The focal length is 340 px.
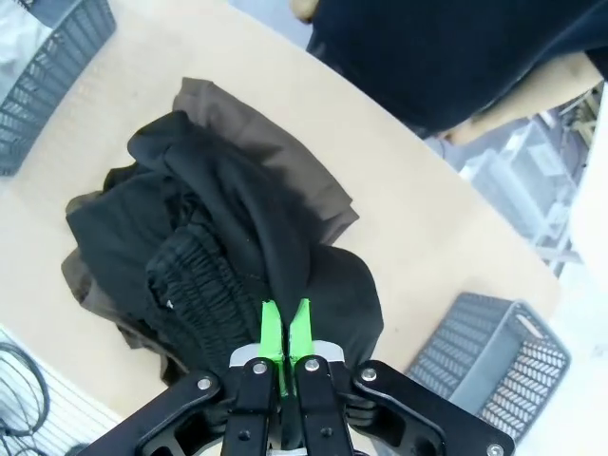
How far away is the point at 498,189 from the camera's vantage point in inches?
60.08

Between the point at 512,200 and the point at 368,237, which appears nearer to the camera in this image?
the point at 368,237

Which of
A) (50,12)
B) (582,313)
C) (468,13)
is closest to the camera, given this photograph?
(468,13)

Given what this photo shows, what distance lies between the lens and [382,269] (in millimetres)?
480

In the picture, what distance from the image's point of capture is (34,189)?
383 millimetres

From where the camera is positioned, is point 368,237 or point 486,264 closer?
point 368,237

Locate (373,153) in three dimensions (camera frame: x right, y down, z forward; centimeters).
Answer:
(9.9, -11.5, 47.1)

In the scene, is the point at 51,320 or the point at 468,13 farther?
the point at 51,320

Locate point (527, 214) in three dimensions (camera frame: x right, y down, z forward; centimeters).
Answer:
(114.9, -10.9, 151.3)

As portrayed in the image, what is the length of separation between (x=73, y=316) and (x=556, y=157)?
2.072 m

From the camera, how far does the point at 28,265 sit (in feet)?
1.263

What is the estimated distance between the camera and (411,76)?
488 mm

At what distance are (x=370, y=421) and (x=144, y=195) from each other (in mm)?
271

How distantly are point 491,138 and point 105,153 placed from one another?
5.570 ft

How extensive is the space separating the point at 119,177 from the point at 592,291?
200.3 cm

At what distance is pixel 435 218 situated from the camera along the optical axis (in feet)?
1.618

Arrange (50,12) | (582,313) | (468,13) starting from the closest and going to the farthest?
(468,13) → (50,12) → (582,313)

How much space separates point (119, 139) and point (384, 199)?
37.5 cm

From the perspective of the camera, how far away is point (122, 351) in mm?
417

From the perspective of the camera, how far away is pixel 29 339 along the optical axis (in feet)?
1.270

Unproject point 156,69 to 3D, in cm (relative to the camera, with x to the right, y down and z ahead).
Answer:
(-20.2, -22.8, 41.0)

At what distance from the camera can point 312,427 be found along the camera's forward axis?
0.246 ft

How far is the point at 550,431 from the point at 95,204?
1779 mm
